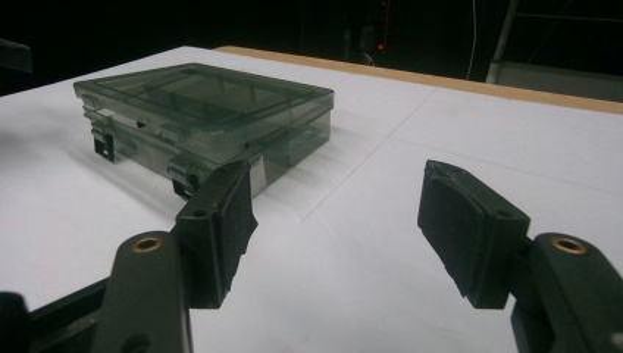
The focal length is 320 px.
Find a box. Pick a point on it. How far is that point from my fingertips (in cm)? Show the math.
Where the fingertips would meet: pixel (335, 195), depth: about 11.2 cm
Box: pixel (188, 118), depth: about 21.4 cm
Forward = object depth - fingertip depth = 21.4 - 11.2 = 10.2 cm
Right of the fingertips: about -9.0 cm
Down from the fingertips: about -4.5 cm
Total distance = sqrt(forward^2 + right^2 + down^2) = sqrt(10.2^2 + (-9.0)^2 + (-4.5)^2) = 14.3 cm
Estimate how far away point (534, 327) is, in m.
0.063
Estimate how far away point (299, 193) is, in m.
0.238
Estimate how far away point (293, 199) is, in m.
0.232
